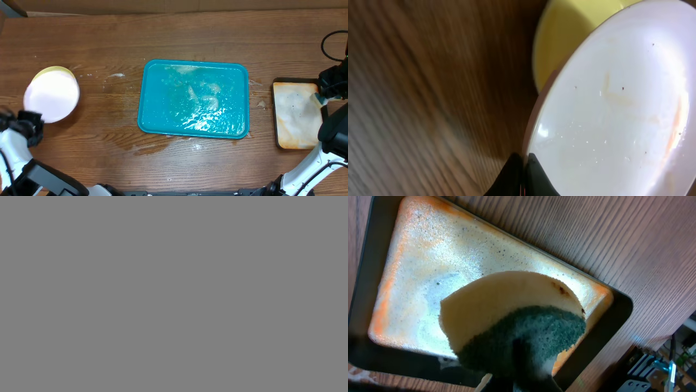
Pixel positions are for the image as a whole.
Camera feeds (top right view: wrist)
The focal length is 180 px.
line length the surface at (359, 116) to the yellow plate at pixel (576, 32): 0.223 m
Euclidean the surface at (461, 45)–the surface at (601, 12): 0.171 m
closer to viewer the surface at (510, 15) vs the surface at (601, 12): the surface at (510, 15)
distance the surface at (428, 153) to the surface at (510, 15): 0.155 m
